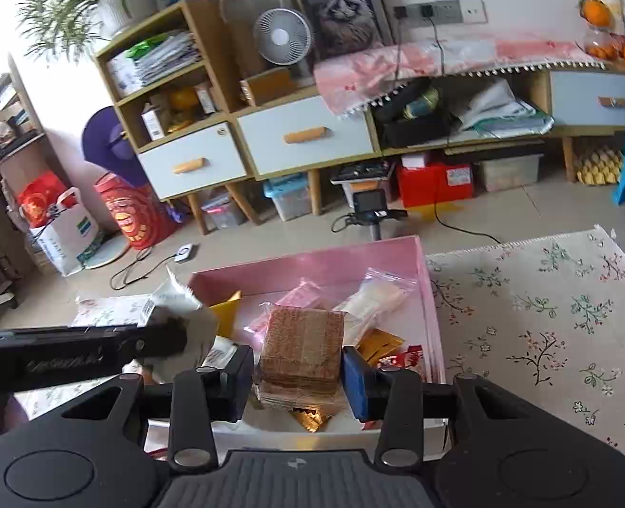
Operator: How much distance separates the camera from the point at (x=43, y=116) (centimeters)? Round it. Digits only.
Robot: 132
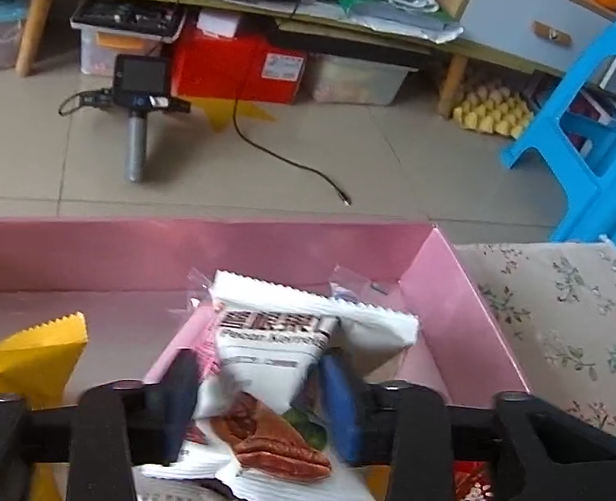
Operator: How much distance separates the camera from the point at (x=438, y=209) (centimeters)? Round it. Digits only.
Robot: 96
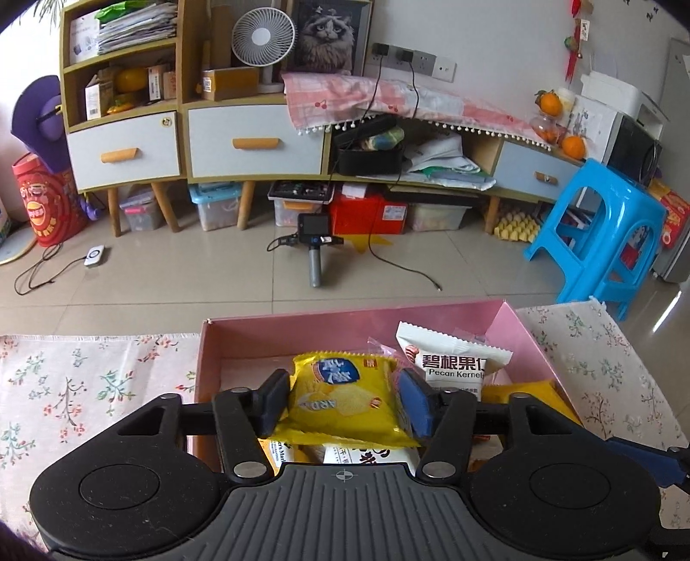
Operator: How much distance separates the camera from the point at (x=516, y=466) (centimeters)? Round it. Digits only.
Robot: 6
